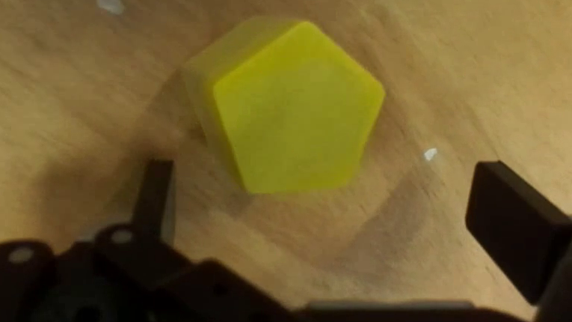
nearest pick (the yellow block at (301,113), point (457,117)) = yellow block at (301,113)
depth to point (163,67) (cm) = 15
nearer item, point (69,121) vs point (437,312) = point (437,312)
